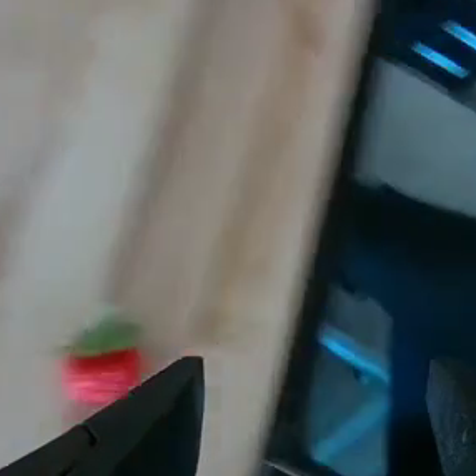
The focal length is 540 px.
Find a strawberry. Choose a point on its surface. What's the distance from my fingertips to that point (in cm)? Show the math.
Where the fingertips would meet: at (328, 385), depth ~ 11.0 cm
Strawberry: at (102, 368), depth ~ 22.2 cm
Forward = object depth - fingertip depth = 22.2 - 11.0 = 11.2 cm
Right of the fingertips ~ -8.3 cm
Down from the fingertips ~ 1.3 cm
Total distance = sqrt(forward**2 + right**2 + down**2) = sqrt(11.2**2 + (-8.3)**2 + 1.3**2) = 14.0 cm
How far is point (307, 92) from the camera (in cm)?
28.0
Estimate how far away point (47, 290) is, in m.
0.216
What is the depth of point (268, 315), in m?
0.256
